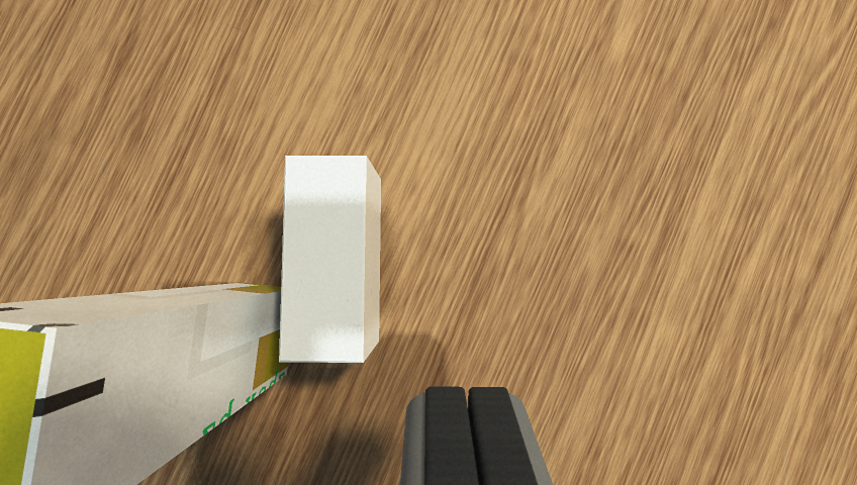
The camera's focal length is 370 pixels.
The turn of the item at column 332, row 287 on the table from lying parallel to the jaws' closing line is 90°.
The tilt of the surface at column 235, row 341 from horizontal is 90°.
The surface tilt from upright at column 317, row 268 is 90°.
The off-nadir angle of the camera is 4°.
